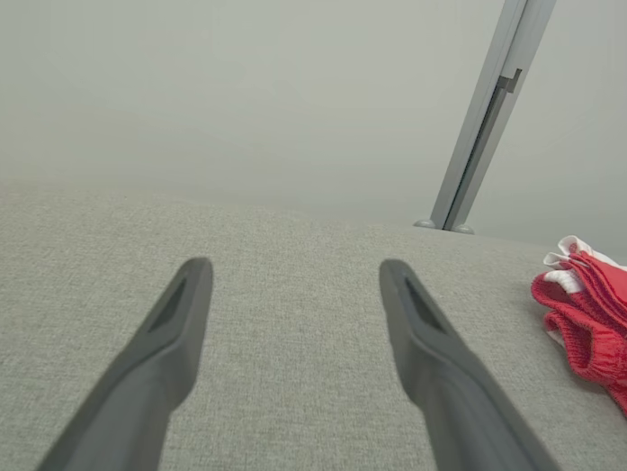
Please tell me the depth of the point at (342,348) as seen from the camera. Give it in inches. 10.6 in
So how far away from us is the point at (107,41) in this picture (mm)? 641 mm
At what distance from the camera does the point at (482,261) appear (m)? 0.395 m
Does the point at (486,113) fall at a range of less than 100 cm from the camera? Yes
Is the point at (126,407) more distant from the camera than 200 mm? No
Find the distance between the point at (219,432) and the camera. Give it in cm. 20.8 cm
